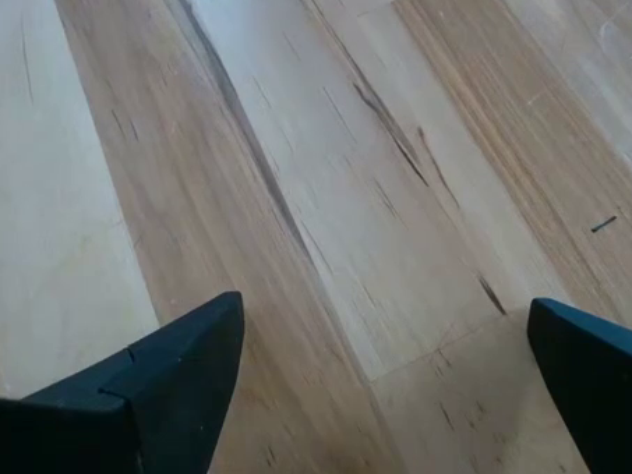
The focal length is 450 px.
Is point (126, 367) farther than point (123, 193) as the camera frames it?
No

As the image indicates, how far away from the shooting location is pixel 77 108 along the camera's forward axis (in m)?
0.153

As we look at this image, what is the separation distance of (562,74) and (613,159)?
30 millimetres

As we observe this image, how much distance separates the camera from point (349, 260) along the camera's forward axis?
0.404 feet

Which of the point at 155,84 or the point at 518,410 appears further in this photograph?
the point at 155,84

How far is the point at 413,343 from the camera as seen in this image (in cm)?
11.4

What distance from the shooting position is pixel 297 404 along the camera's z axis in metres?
0.115

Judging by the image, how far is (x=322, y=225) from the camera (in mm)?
127

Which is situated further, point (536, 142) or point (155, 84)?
point (155, 84)

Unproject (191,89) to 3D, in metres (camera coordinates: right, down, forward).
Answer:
(-0.039, -0.047, 0.148)

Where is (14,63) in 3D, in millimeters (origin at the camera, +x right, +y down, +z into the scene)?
(-103, -60, 163)

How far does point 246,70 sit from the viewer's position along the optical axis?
0.482 feet

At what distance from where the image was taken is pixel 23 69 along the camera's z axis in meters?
0.162

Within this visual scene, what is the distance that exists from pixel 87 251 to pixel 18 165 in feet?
0.133

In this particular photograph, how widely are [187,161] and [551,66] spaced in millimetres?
113

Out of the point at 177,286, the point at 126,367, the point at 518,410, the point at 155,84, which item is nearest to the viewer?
the point at 126,367

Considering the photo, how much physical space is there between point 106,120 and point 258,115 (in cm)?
5.0

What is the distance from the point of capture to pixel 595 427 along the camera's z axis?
81 millimetres

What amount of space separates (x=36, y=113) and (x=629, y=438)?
183mm

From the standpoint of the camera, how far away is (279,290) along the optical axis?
12.4 centimetres

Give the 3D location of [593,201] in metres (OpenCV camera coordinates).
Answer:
(0.075, -0.010, 0.116)

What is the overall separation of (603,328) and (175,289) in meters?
0.106

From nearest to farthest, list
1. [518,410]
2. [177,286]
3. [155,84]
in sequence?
[518,410]
[177,286]
[155,84]
